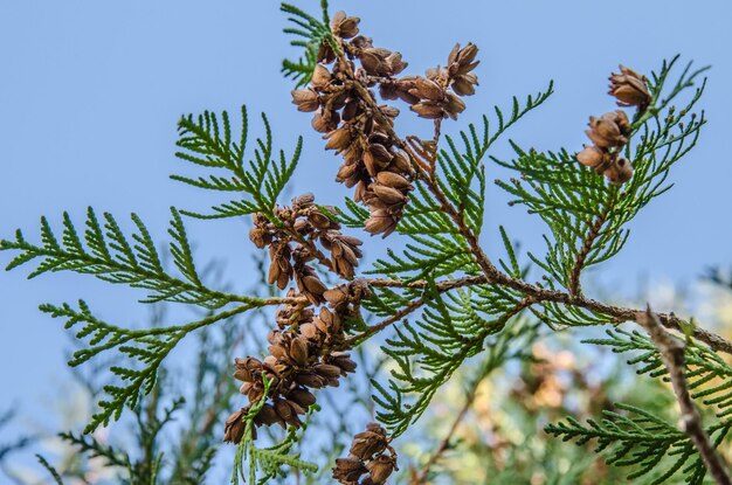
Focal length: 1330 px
The real width of the brown seed cone at column 629, row 89 is roughly 1.0 centimeters.
The z-distance from the camera to the brown seed cone at column 629, row 89 is 36.2 centimeters.
